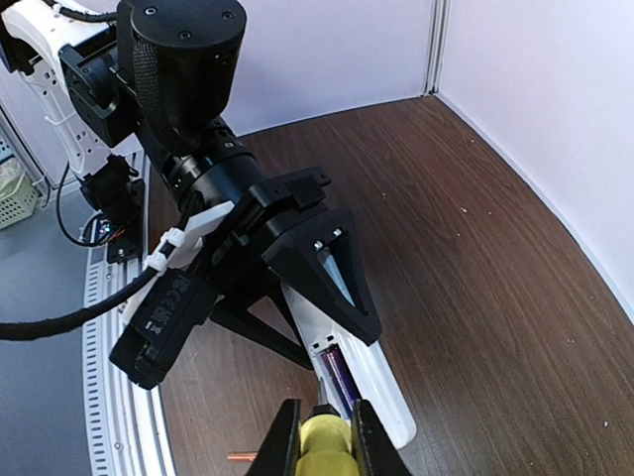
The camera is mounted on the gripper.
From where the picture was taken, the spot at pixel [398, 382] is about 14.8 inches away.
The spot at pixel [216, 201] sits 7.1 inches from the camera.
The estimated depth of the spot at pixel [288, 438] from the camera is 2.6 inches.
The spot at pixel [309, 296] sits 6.5 inches from the camera.
